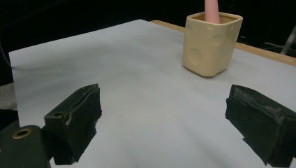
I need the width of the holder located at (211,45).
About 98 millimetres.
